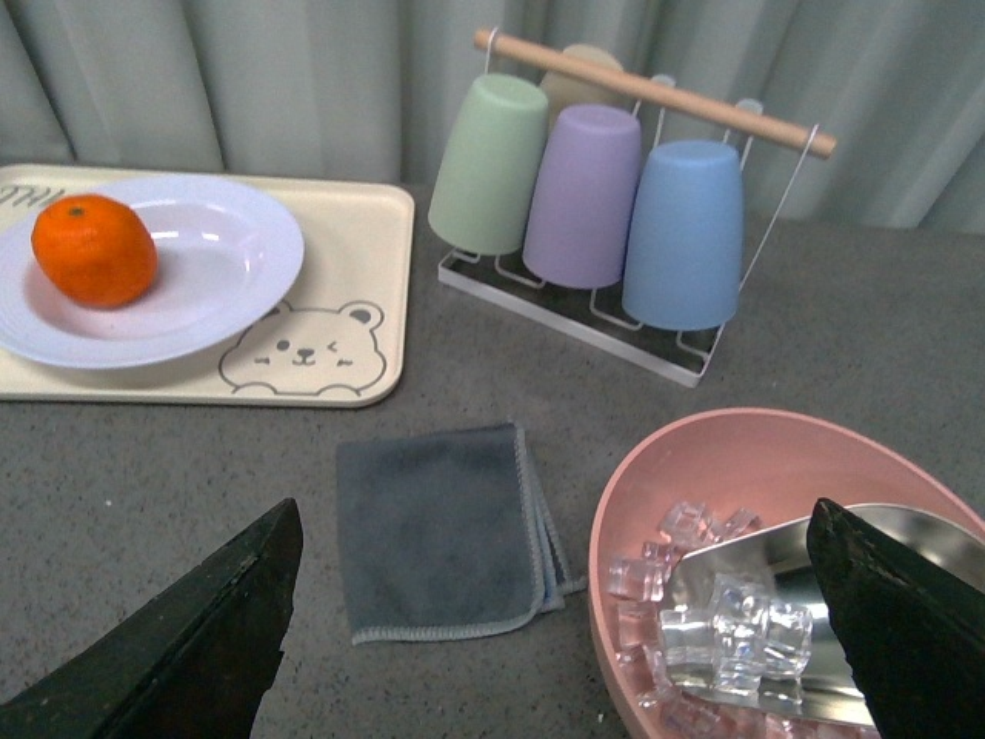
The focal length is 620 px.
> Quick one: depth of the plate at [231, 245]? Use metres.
About 0.518 metres from the camera.
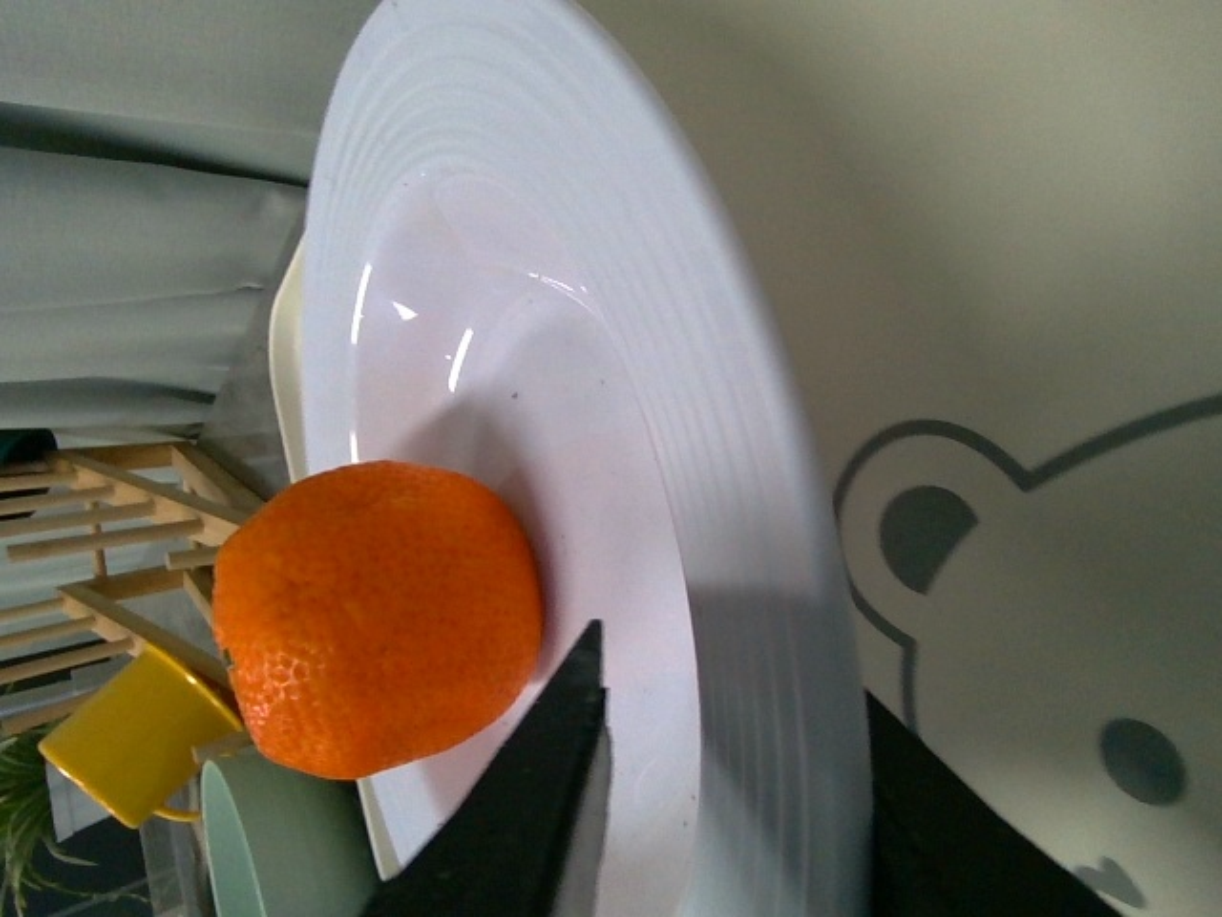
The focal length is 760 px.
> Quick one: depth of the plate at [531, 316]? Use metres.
About 0.169 metres from the camera.
